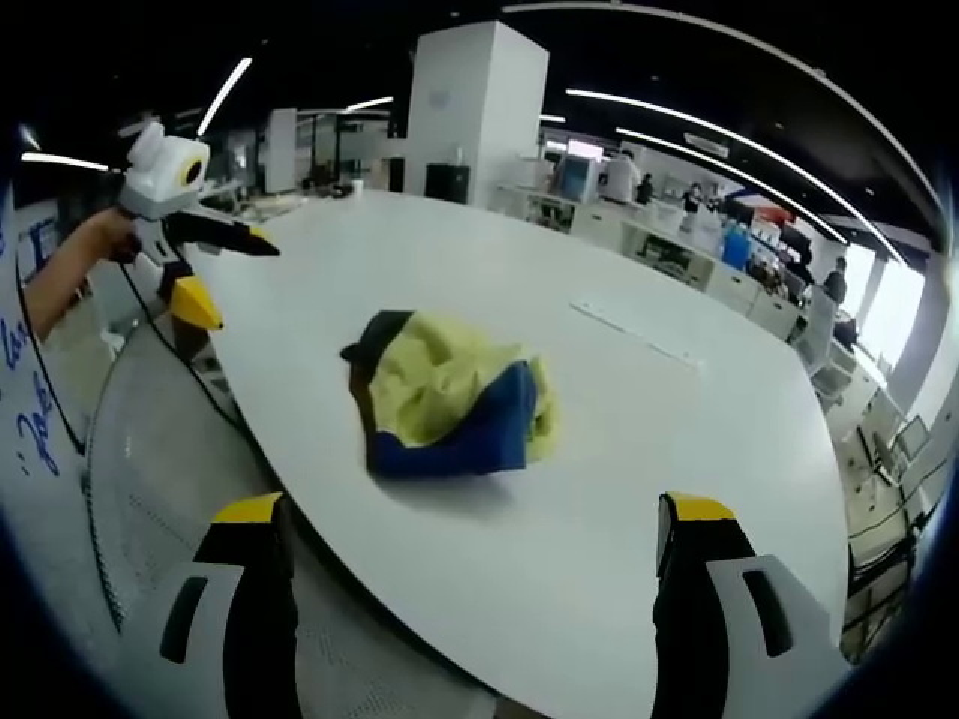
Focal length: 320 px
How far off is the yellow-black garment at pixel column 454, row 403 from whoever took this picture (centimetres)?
29.0 centimetres

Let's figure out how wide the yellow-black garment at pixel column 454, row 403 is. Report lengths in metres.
0.219 metres

